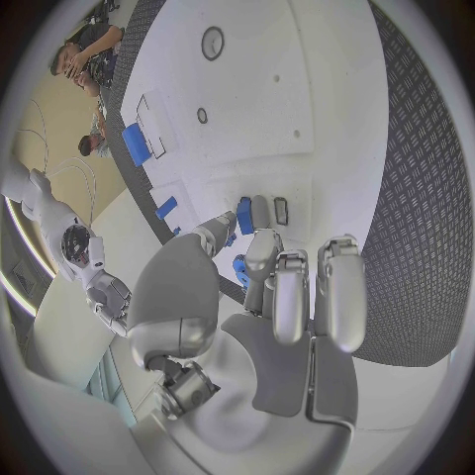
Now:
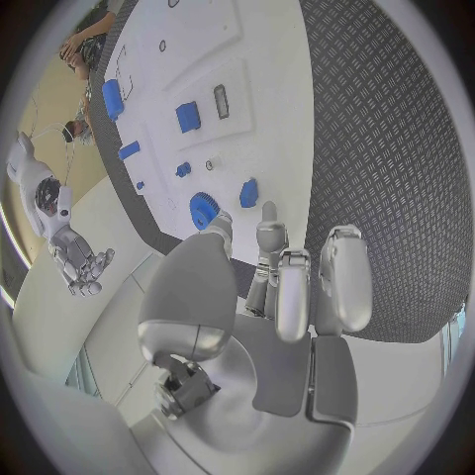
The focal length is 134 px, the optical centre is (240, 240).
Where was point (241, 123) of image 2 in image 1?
[299, 234]
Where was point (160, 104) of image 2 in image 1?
[202, 175]
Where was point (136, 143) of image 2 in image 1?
[172, 199]
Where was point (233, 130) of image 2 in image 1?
[289, 236]
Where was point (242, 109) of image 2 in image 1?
[302, 224]
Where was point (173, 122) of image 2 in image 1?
[220, 199]
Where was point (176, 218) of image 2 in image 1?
[214, 260]
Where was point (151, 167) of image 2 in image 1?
[191, 222]
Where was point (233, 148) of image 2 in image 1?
[285, 243]
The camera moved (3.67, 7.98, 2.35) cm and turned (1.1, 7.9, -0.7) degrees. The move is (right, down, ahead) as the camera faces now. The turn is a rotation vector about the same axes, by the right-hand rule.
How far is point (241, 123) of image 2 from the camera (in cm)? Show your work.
In image 1: (299, 234)
Lens distortion: too large to triangulate
Estimated depth ≈ 10.0 cm
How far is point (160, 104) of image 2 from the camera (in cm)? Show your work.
In image 1: (202, 175)
Lens distortion: too large to triangulate
Estimated depth ≈ 12.2 cm
